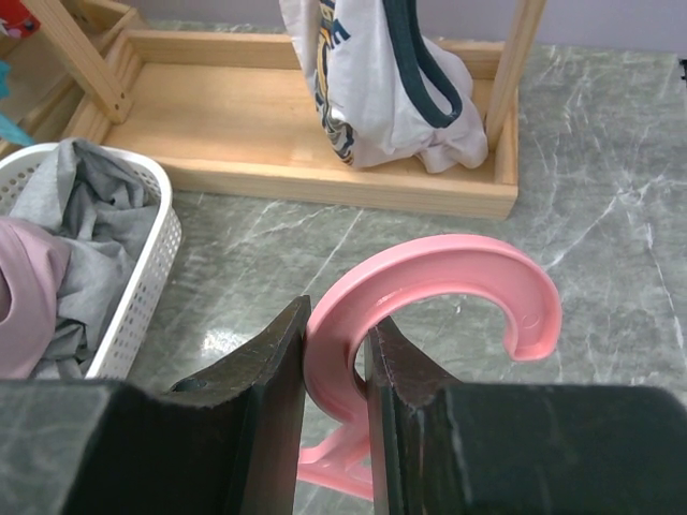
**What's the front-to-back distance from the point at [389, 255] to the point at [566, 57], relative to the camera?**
19.2 in

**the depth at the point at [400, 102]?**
13.6 in

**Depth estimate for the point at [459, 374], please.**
16.9 in

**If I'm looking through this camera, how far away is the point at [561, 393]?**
1.3 in

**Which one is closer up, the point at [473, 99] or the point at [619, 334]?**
The point at [619, 334]

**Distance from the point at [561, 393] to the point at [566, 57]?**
27.6 in

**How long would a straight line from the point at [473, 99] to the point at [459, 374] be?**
14.2 in

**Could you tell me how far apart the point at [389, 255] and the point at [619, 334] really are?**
16.8 in

